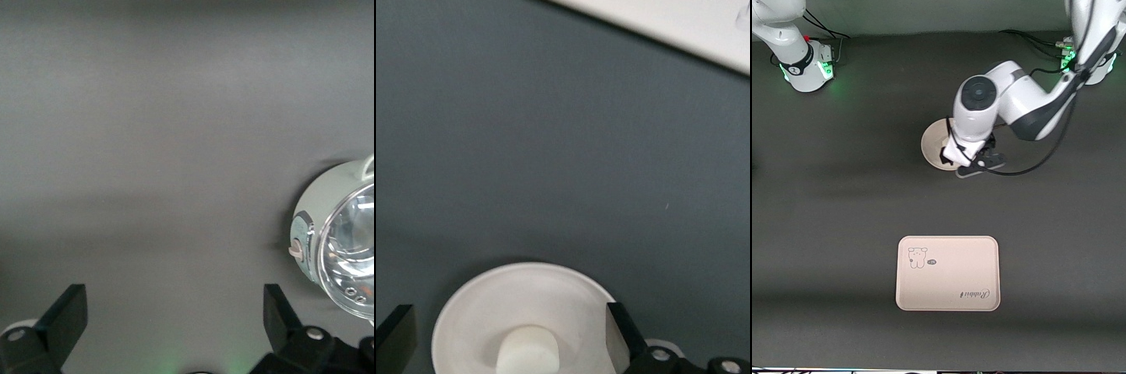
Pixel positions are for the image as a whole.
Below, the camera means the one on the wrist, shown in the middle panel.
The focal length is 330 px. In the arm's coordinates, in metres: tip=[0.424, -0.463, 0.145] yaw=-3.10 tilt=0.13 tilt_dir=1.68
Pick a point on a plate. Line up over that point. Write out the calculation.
Plate: at (471, 333)
Spot straight below the gripper: (520, 228)
Offset right in the image ≈ -0.055 m
Offset up in the image ≈ -0.110 m
Image right, in the arm's axes = (cos(yaw), sin(yaw)) = (cos(-3.10), sin(-3.10)) = (-0.999, -0.042)
Image up, in the arm's axes = (-sin(yaw), cos(yaw)) = (0.042, -0.999)
Move = offset right · image right + offset up · image up = -0.055 · (-0.999, -0.042) + (-0.110) · (0.042, -0.999) = (0.050, 0.112) m
Target = tip + move = (0.424, -0.463) + (0.050, 0.112) = (0.474, -0.351) m
Distance to move = √(0.050² + 0.112²) = 0.123 m
Lined up already (within 0.02 m)? 0.123 ≥ 0.02, so no
